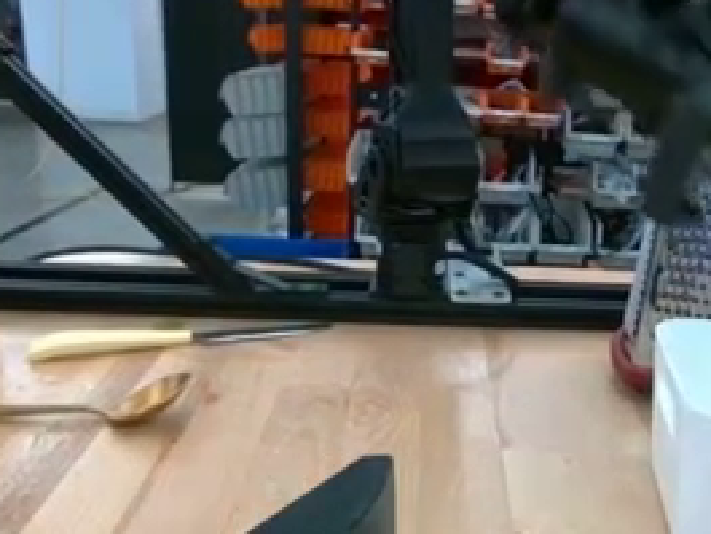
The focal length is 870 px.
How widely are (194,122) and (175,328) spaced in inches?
131.51

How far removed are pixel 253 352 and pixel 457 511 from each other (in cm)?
25.3

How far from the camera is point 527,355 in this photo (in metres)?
0.645

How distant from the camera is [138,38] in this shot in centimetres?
529.9

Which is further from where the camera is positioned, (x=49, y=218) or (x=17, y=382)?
(x=49, y=218)

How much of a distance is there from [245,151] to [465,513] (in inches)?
102.62

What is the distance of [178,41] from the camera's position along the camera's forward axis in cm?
387.2

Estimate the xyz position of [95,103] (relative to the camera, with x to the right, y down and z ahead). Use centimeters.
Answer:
(-147.5, -93.1, 538.2)

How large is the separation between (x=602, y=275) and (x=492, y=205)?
157.0 cm

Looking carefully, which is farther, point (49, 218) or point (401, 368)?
point (49, 218)

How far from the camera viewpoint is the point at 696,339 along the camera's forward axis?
1.565 feet

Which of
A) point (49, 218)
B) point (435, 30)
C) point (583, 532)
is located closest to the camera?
point (583, 532)

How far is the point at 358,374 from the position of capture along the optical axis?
24.02 inches

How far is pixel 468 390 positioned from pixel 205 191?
11.337ft

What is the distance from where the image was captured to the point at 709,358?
47.9 cm

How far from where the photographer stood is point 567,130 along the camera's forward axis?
2.238 metres

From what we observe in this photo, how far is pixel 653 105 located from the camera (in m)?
0.387

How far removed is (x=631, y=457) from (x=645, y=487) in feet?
0.106

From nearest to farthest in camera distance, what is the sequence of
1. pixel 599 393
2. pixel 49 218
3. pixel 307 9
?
pixel 599 393, pixel 307 9, pixel 49 218

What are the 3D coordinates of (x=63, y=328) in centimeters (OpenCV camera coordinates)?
(-21.8, 4.8, 69.5)

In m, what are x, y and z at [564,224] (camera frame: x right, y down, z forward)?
(0.578, -0.118, 2.360)

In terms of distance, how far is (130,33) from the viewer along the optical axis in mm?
5290

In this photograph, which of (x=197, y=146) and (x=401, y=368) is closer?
(x=401, y=368)
